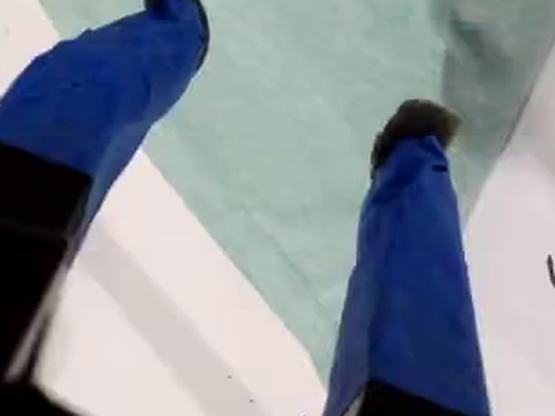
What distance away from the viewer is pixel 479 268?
0.915 feet

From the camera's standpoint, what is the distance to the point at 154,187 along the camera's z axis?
1.285 feet

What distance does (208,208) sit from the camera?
363 mm

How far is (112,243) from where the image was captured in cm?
42.6

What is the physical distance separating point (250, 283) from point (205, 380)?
66 millimetres

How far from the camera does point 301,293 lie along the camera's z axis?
0.35m

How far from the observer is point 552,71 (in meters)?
0.24

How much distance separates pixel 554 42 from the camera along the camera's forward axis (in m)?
0.23

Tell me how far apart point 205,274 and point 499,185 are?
159mm

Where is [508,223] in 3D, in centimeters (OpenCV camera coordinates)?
(7.1, 0.5, 26.5)

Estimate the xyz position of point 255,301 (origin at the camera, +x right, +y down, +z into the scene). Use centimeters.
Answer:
(-0.9, 3.8, 36.6)

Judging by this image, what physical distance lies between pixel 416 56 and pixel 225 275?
0.15m

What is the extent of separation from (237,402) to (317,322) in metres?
0.07

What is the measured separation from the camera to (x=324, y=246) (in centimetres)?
32.7

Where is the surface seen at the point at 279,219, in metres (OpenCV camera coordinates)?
(0.001, 0.004, 0.337)

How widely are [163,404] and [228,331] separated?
0.237 feet

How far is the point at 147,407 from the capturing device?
17.52 inches

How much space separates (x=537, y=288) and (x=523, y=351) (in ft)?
0.08
